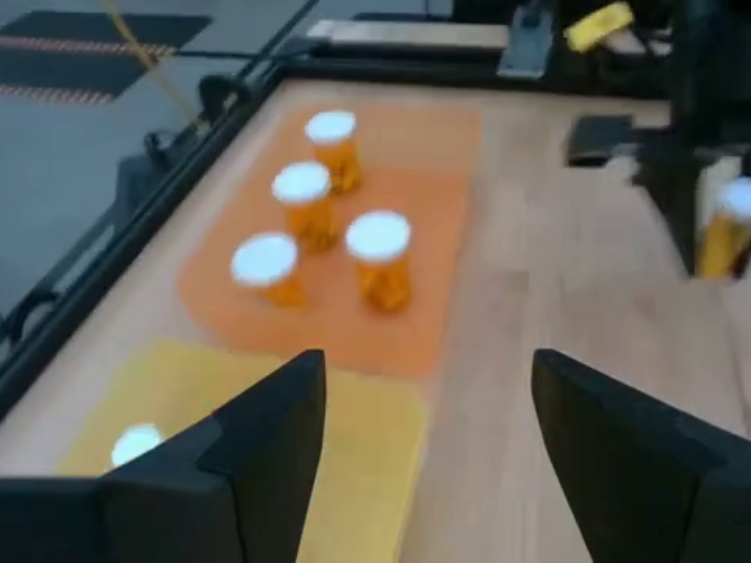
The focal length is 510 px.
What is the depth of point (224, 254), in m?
0.452
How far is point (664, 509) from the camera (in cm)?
6.4
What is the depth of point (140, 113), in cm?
234.2
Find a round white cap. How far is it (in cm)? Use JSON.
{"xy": [379, 229], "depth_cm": 35.9}
